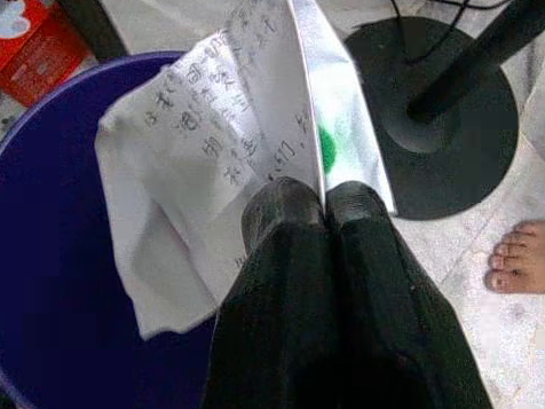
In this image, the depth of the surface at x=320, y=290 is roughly 6.4 cm.
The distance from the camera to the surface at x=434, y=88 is 57.4 cm.
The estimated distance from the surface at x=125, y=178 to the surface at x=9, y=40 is 46.6 cm.
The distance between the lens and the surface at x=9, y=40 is 53.0 cm.
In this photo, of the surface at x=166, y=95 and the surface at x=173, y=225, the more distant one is the surface at x=173, y=225.
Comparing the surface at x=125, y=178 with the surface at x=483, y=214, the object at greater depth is the surface at x=483, y=214.
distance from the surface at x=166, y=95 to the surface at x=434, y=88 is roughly 50.1 cm
